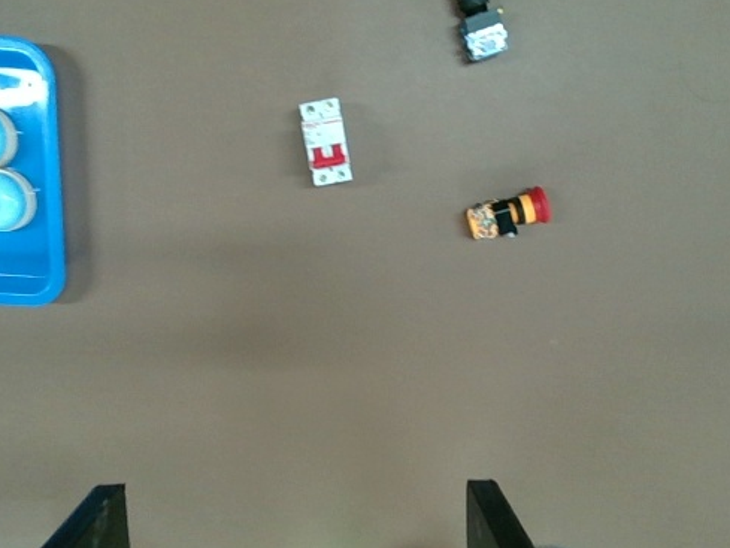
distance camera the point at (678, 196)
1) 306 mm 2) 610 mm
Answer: 2
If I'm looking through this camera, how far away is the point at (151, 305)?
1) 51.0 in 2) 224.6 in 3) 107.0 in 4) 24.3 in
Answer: 4
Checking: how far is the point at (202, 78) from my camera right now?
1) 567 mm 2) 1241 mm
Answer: 1
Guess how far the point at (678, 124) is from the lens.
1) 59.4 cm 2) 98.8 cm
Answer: 1
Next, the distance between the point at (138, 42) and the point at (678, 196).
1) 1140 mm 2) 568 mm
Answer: 2
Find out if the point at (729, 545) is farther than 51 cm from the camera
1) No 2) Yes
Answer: 2
